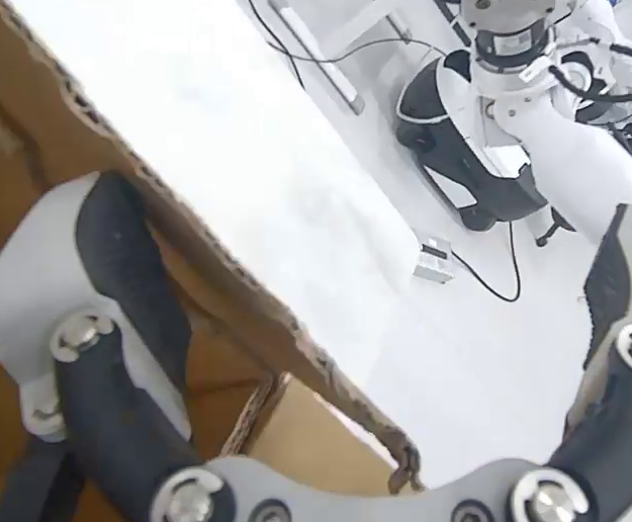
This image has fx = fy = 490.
What's the depth of pixel [437, 441] in this frame? A rough figure will do.
Depth: 1.5m.

Pixel [580, 136] nearer to the lens than pixel [439, 339]? (yes/no)
Yes

Camera-to-pixel [433, 200] range? A rough figure will do.
1.9m, roughly.

What's farther from the viewpoint: pixel [492, 434] or pixel [342, 275]?
The farther one is pixel [492, 434].

Work out how far pixel [580, 136] is from pixel [433, 200]. A rough figure will do.
1.5m

Tell me how far into the scene pixel [631, 176] sits, measured from the camera. A rough figure will do.
About 0.4m from the camera.

